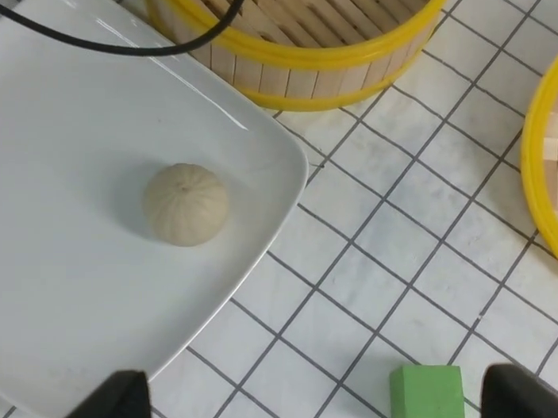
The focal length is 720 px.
Query: Checking: how far is point (515, 269) from my camera right now, in meters? Tell me briefly.
Result: Close to 0.478 meters.
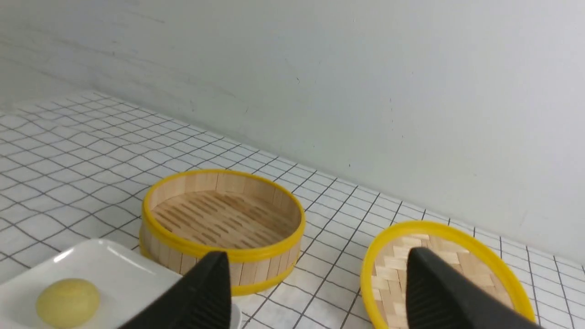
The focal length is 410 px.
Query: Checking: how far is point (423, 188) from my camera right now, in meters? Tell me briefly.
Result: Close to 0.835 meters.
